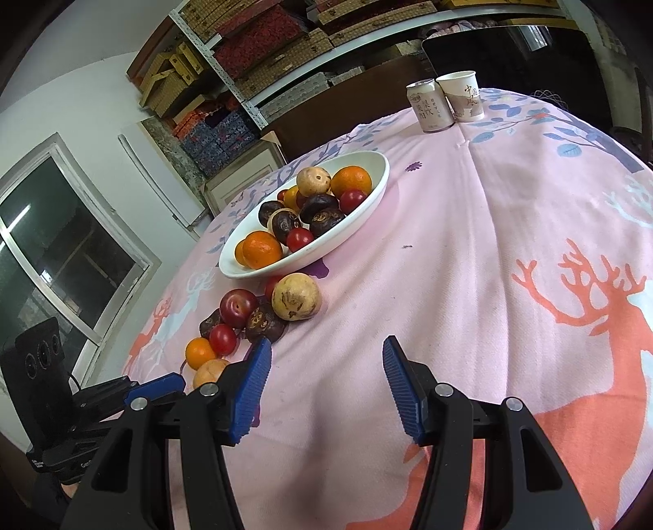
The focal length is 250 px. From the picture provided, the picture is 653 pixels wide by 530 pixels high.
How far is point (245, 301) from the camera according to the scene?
0.234 meters

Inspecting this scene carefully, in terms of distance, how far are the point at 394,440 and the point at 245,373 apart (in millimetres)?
81

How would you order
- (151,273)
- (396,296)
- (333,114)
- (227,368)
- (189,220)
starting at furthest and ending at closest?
1. (189,220)
2. (151,273)
3. (333,114)
4. (396,296)
5. (227,368)

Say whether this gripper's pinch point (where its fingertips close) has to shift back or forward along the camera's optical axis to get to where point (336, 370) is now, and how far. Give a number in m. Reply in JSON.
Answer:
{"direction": "forward", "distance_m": 0.032}

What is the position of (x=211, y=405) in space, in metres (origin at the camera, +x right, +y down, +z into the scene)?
(-0.039, 0.043, 0.070)

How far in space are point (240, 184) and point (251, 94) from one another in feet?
1.777

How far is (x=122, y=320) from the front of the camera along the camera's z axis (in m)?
0.973

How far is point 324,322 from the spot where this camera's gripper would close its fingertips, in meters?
0.068

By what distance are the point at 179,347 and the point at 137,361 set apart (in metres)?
0.148

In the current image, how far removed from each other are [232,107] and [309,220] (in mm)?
1468

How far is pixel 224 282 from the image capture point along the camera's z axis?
1.178 feet

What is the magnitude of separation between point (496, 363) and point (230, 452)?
0.191 metres

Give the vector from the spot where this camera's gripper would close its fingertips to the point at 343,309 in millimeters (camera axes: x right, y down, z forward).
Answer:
(11, -12, 65)

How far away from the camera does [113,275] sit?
103.9 centimetres

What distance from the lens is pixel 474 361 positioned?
0.111 m

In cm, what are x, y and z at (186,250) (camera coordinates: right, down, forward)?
(-88.1, -17.2, 138.3)

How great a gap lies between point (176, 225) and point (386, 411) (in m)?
1.607

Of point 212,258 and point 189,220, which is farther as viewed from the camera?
point 189,220

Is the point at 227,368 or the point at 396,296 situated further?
the point at 396,296

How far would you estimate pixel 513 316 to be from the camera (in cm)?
11.4

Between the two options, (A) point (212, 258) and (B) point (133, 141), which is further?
(B) point (133, 141)

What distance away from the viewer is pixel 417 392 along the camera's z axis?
7.6 cm

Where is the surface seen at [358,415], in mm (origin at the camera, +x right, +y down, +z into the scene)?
(17, 79, 129)

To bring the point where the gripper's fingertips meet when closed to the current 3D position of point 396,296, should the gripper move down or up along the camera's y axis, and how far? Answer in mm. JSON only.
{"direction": "up", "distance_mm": 23}

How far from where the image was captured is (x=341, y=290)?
8.37 inches

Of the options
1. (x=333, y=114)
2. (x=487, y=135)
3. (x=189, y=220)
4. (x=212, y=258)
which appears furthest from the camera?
(x=189, y=220)

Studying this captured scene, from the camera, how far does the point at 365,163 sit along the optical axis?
32.2 centimetres
